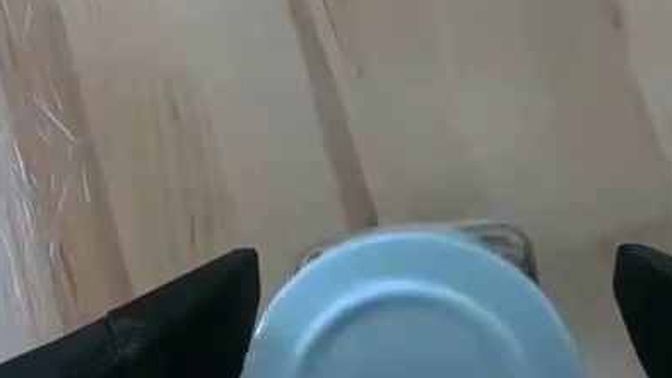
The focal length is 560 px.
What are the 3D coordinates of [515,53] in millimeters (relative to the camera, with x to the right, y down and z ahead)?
(58, -43, 172)

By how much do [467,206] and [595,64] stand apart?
60mm

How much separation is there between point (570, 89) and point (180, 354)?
14.2 cm

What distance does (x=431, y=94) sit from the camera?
17.7cm

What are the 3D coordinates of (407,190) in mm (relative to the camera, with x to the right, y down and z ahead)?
(24, 0, 177)

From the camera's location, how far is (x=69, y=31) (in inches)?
8.16

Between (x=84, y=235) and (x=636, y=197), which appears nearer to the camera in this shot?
(x=636, y=197)

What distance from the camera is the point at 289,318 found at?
0.078 meters

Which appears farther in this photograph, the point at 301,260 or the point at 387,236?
the point at 301,260

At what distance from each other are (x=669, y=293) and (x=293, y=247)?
4.74 inches

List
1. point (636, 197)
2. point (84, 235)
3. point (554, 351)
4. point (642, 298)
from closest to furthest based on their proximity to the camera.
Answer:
1. point (554, 351)
2. point (642, 298)
3. point (636, 197)
4. point (84, 235)

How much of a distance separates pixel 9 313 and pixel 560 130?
19.9 cm

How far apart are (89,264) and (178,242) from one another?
3.4cm

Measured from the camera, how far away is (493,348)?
72mm

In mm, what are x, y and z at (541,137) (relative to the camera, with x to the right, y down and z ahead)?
(65, -16, 169)

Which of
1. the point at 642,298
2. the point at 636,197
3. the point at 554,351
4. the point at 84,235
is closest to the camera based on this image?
the point at 554,351

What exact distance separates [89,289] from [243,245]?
58mm

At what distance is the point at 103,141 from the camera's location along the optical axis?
0.661 ft

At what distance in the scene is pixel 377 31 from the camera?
18.3 centimetres

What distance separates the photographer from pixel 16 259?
206mm

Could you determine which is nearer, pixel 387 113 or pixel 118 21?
pixel 387 113

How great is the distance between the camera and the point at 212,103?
193mm

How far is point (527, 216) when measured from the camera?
0.169 metres
